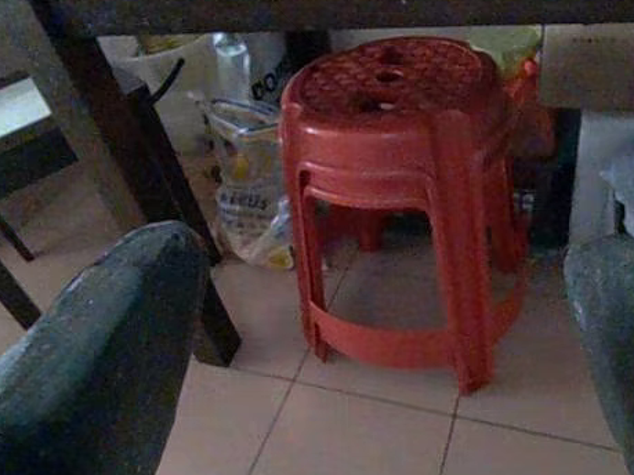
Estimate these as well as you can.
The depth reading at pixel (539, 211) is 105.6 cm.
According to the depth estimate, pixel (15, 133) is 93.7 cm from the camera.
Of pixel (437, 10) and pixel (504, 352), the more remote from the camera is pixel (504, 352).
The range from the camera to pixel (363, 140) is 65.1 cm.
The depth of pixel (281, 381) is 97.8 cm.
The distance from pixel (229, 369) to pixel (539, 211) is 65.0 cm.
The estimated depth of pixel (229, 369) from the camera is 102.2 cm.
